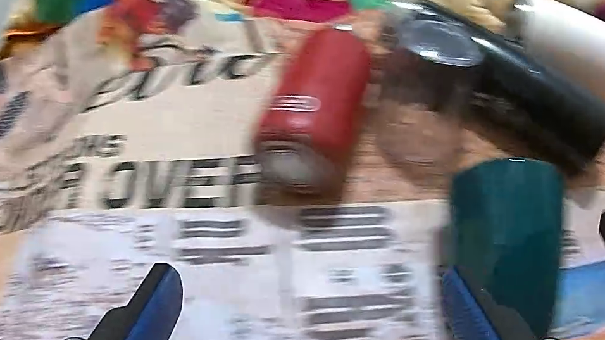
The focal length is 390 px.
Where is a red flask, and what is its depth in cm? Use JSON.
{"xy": [309, 125], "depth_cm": 20.8}
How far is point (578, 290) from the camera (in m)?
0.204
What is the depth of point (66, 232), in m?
0.226
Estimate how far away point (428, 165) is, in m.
0.266
